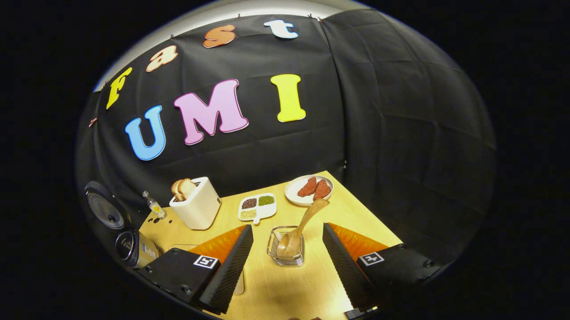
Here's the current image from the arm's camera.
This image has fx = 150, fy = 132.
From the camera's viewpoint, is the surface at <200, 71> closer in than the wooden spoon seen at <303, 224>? no
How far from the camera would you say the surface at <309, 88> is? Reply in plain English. Depth: 716 millimeters.
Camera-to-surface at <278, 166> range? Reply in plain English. 803 millimeters, roughly.
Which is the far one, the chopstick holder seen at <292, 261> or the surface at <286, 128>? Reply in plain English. The surface at <286, 128> is the more distant one.
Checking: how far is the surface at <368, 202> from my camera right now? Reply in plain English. Around 843 millimeters.
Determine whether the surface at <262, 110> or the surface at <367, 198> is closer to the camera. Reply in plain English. The surface at <262, 110> is in front.
